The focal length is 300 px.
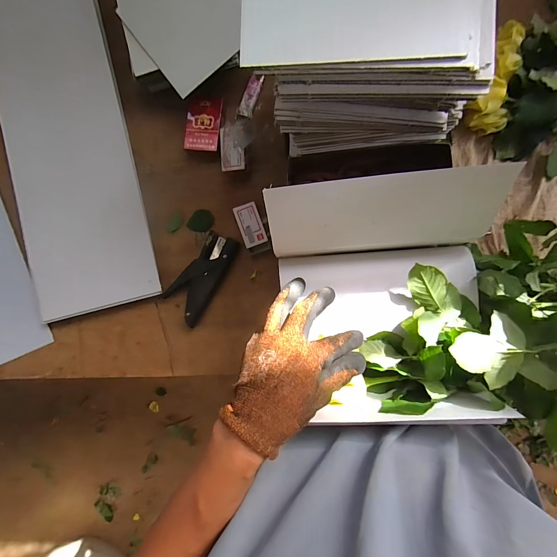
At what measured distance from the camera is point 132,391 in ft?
5.00

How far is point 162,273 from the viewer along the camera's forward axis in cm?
49.7

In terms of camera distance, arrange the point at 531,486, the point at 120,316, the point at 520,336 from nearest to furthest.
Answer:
1. the point at 520,336
2. the point at 531,486
3. the point at 120,316

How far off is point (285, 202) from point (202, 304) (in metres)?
0.27

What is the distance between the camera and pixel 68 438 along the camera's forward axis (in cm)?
152.4

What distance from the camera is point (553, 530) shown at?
0.20 meters

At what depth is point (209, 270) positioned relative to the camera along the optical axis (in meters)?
0.47

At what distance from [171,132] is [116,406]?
149.3 centimetres

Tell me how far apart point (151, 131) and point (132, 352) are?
379 millimetres

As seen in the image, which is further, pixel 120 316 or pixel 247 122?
pixel 120 316

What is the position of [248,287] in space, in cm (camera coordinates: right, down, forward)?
(-4.9, 1.5, 48.3)

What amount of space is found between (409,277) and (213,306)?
30.0cm

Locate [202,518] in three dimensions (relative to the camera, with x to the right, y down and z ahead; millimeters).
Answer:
(-64, 201, 249)

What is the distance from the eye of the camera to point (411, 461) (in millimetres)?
266

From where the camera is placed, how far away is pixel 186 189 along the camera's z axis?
0.49 m

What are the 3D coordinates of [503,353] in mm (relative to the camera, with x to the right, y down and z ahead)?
(197, 66, 259)

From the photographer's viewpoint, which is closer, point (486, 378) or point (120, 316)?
point (486, 378)

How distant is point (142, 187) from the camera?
1.662 feet

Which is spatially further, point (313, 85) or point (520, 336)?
point (520, 336)

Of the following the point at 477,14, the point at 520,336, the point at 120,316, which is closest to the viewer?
the point at 477,14

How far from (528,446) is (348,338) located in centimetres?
151.3

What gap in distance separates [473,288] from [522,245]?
83mm

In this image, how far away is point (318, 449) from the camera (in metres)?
0.30
